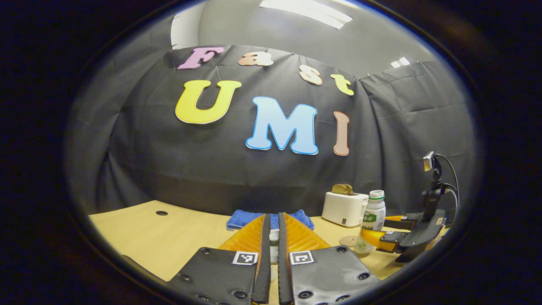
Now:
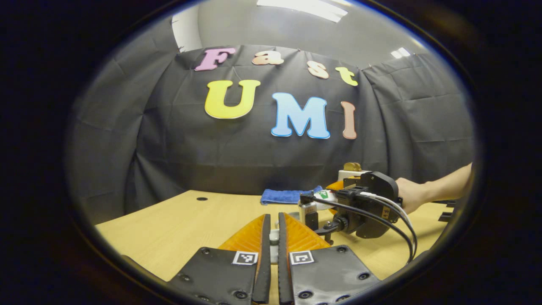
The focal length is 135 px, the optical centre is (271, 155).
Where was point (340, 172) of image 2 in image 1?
[328, 194]
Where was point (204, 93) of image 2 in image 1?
[178, 93]
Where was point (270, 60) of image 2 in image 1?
[258, 61]
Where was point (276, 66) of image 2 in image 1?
[263, 68]
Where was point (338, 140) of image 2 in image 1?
[328, 156]
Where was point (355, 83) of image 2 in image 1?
[351, 92]
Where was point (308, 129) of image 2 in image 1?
[291, 142]
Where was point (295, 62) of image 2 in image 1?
[286, 65]
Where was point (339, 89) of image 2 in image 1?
[332, 98]
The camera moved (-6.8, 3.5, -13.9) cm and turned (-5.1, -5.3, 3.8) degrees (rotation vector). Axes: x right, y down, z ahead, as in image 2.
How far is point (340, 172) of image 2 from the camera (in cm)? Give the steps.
Same point in image 1: (328, 194)
Lens distortion: too large to triangulate
Depth by eye ~ 76.6 cm
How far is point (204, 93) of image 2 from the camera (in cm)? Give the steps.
Same point in image 1: (178, 93)
Lens distortion: too large to triangulate
Depth by eye ~ 72.7 cm
